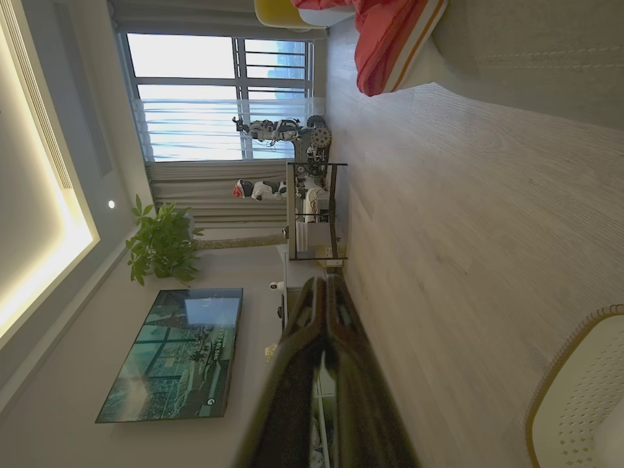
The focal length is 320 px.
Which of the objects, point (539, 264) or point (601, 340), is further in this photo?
point (539, 264)

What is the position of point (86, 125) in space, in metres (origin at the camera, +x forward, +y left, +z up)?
(3.216, 2.234, 1.078)

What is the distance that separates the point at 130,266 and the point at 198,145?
1.497m

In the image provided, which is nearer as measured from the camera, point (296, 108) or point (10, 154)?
point (10, 154)

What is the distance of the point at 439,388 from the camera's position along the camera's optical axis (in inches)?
42.04

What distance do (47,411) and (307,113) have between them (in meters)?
3.407

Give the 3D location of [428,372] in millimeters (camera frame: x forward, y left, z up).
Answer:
(1149, -417, -500)

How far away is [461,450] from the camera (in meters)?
0.936

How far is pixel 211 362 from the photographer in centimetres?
238.9

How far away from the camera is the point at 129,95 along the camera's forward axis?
3.331m

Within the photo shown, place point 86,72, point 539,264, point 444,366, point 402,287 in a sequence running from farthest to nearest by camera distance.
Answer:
1. point 86,72
2. point 402,287
3. point 444,366
4. point 539,264

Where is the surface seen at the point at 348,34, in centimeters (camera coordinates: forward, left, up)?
(219.7, -24.8, 137.0)

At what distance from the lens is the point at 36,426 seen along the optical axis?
2.169 metres

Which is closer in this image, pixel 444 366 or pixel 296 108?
pixel 444 366

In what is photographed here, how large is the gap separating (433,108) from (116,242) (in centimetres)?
371.8

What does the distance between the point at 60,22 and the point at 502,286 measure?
3.940 meters

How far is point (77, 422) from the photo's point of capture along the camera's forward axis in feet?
7.182

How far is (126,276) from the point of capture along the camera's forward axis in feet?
11.078

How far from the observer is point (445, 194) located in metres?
0.962

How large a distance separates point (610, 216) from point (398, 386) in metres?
1.248

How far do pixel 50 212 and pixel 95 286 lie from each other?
793 mm

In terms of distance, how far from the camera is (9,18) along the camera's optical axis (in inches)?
93.07

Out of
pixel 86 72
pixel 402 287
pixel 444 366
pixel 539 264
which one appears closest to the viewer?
pixel 539 264
